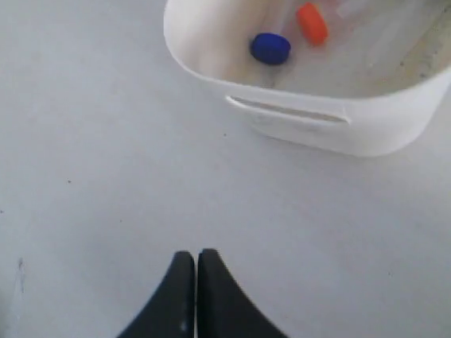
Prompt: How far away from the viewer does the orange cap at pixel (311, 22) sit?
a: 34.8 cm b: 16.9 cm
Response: a

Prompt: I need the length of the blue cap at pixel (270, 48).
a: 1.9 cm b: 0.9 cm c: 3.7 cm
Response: c

